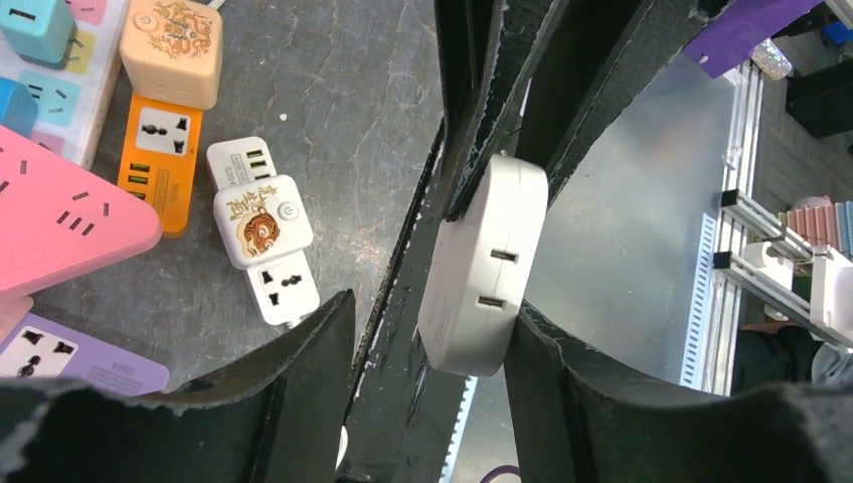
Tell me the sideways offset of the tan cube adapter relative to the end effector. (in mm) Answer in JSON. Positive means right.
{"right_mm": -175}
Estimate the distance between the fingertips and the white power strip seen at (487,244). (in mm) Answer in JSON.
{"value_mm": 45}
Sideways move to line up with the pink power strip seen at (78,225), please. (in mm) Answer in JSON. Use signs: + is right.
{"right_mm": -193}
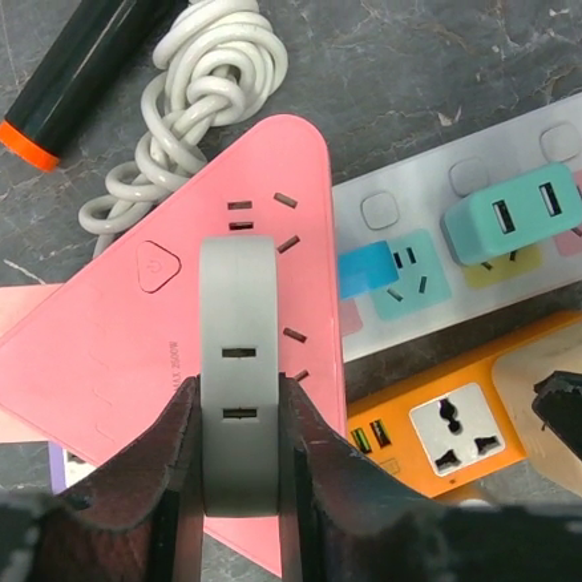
Tell me the sideways offset of the white power strip seen at (392,202) relative to the end effector. (in mm) Answer in JSON. Positive means right.
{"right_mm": 66}
Estimate the distance between the fingertips and the pink triangular power strip seen at (87,366). (in mm) Answer in JSON.
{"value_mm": 60}
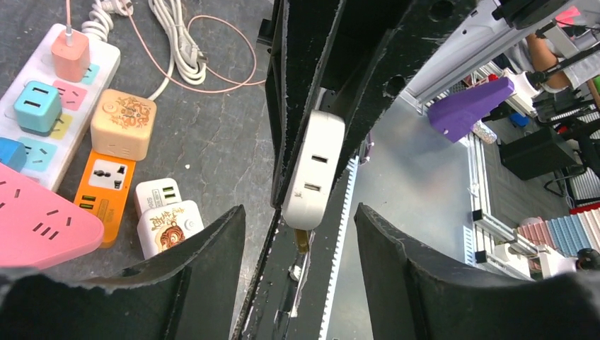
Tell me the sideways offset of the tan cube adapter seen at (124,118) relative to the end effector. (in mm) Answer in JSON. Count right as positive.
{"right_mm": -195}
Estimate the distance between the fingertips and the plug seen at (38,108). (in mm) Answer in JSON.
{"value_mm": 323}
